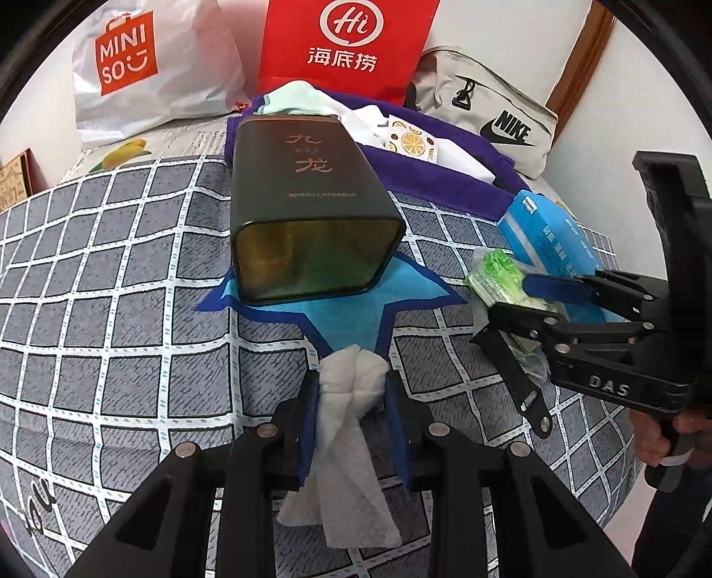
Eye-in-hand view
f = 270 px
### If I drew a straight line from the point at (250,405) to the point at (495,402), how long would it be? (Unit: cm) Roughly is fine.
14 cm

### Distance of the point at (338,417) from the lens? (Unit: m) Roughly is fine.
0.10 m

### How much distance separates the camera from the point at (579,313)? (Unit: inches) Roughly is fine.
6 in

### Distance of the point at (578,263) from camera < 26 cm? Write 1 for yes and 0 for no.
1

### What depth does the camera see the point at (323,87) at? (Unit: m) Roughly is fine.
0.30 m

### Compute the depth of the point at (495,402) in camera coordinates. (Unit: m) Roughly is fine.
0.14 m

